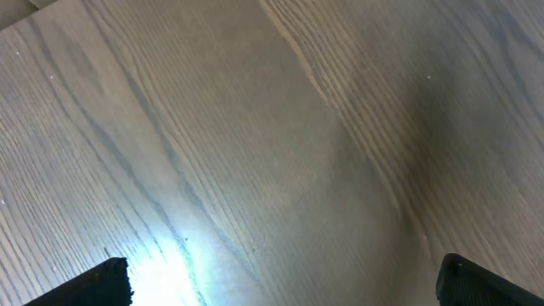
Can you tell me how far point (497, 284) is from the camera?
0.072 metres

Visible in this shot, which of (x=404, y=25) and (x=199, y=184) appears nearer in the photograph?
(x=199, y=184)

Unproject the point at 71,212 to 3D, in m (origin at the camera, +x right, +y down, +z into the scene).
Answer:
(-0.230, 0.068, 0.369)

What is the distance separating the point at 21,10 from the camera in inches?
15.84

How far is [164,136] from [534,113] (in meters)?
0.468

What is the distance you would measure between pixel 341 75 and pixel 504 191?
25.0cm

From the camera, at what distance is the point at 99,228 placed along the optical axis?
1.206ft

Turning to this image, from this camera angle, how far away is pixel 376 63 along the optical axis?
16.19 inches

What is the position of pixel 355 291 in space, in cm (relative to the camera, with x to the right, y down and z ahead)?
(9.6, 16.0, 36.9)

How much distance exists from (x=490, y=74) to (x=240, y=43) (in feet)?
1.070

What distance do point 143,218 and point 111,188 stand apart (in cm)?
5.2

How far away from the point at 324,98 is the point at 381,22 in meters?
0.129

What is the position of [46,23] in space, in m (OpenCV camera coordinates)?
(-0.277, -0.159, 0.401)

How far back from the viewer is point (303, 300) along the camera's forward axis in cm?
36.4

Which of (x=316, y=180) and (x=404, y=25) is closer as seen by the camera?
(x=316, y=180)

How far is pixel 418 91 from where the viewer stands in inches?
16.07

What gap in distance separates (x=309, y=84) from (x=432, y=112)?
0.160 meters

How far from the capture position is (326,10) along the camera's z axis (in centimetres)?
41.9

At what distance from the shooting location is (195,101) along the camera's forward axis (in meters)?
0.393

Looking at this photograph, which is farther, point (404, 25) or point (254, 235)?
point (404, 25)

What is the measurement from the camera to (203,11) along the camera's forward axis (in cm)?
41.1
